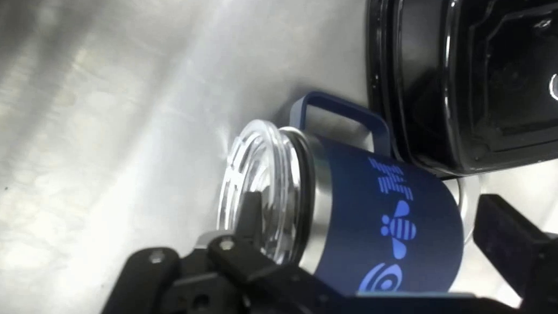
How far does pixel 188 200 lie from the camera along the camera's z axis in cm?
23.5

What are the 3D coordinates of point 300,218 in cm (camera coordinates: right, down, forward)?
(0.9, 2.6, 16.5)

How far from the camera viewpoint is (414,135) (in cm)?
23.3

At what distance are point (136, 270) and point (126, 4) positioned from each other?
147mm

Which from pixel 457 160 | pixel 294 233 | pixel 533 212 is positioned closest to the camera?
pixel 294 233

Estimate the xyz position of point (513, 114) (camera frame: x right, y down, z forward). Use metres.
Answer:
(0.133, -0.024, 0.218)

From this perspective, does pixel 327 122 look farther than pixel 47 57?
Yes

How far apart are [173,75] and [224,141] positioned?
1.79 inches

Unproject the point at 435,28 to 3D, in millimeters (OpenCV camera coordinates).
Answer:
(81, -67, 201)

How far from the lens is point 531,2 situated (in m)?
0.199

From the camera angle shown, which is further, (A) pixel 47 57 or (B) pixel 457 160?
(B) pixel 457 160

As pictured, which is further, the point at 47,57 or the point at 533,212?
the point at 533,212

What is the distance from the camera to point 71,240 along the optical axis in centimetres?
22.3

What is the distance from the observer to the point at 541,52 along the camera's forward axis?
0.209 metres

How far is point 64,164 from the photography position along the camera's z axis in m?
0.211

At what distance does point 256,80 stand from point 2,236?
15.6 cm

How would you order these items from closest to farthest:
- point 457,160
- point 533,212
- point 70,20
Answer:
1. point 70,20
2. point 457,160
3. point 533,212

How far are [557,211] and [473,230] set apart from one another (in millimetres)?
230

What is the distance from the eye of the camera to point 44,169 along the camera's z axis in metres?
0.209

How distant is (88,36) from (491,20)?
20.3 cm

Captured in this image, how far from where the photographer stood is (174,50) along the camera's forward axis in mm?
210

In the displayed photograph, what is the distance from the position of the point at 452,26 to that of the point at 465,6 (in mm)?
11

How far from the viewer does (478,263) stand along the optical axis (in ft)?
1.044
